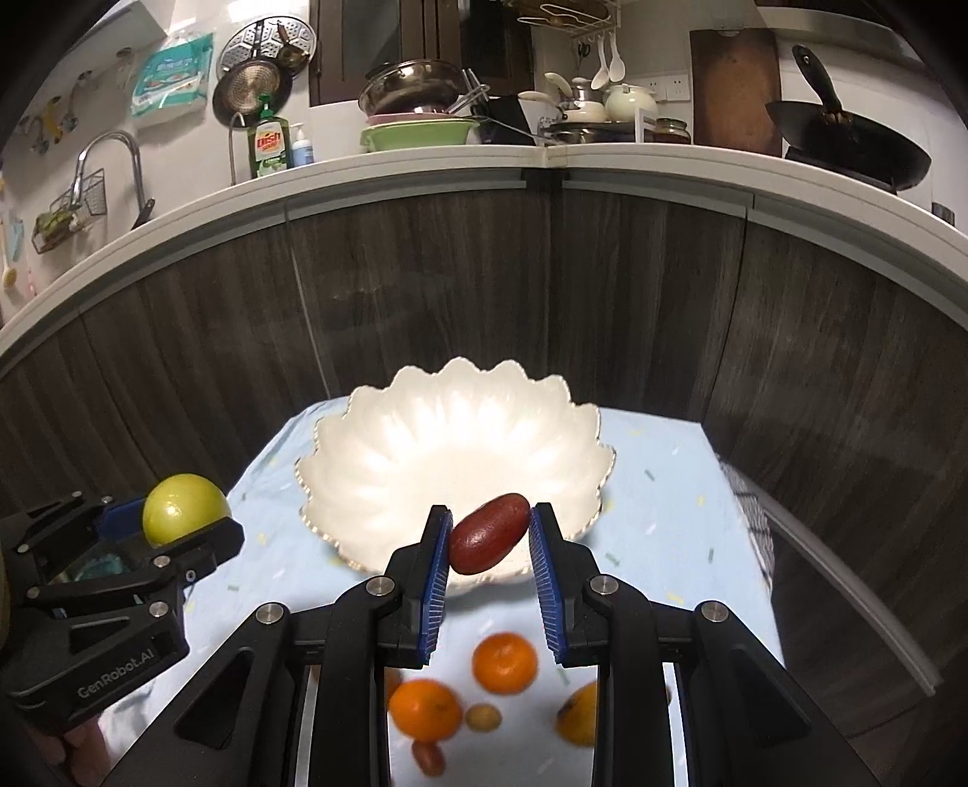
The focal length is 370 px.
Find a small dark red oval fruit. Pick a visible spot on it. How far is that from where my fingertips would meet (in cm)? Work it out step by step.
Where the fingertips would meet: pixel (492, 520), depth ≈ 12.9 cm
Small dark red oval fruit: pixel (489, 531), depth ≈ 10.4 cm
Ahead = object depth - fingertip depth = 10.4 - 12.9 = -2.5 cm
Right of the fingertips ≈ -0.1 cm
Down from the fingertips ≈ -0.4 cm
Total distance = sqrt(ahead^2 + right^2 + down^2) = sqrt((-2.5)^2 + (-0.1)^2 + (-0.4)^2) = 2.5 cm
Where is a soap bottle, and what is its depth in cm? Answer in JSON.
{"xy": [270, 149], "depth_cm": 60.7}
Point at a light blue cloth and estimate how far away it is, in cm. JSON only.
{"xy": [670, 531], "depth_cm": 30.6}
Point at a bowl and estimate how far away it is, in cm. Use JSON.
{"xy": [461, 435], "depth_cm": 42.2}
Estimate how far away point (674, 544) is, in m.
0.293
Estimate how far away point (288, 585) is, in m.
0.272
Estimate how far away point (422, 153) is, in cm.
43.5
